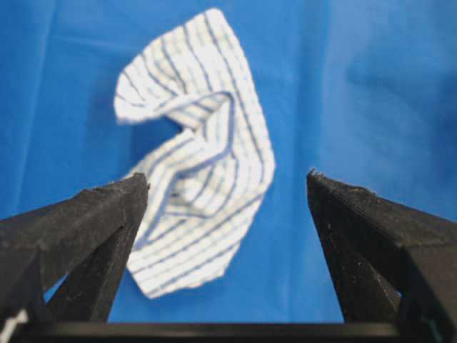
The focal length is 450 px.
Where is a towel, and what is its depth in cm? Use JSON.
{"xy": [196, 161], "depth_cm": 45.8}
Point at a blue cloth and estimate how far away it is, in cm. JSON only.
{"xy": [371, 79], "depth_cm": 53.2}
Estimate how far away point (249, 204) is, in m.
0.461
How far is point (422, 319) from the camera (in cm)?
8.5
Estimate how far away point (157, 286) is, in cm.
44.8
